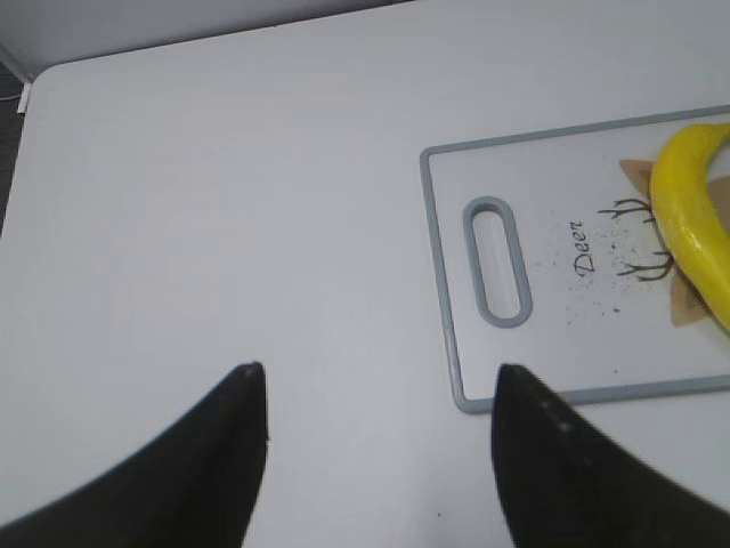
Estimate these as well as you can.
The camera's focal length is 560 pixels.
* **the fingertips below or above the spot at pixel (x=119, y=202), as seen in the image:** below
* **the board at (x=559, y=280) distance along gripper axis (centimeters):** 28.8
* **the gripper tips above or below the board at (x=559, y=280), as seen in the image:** below
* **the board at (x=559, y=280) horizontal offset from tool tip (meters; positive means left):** -0.140
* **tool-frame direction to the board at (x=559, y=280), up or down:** down
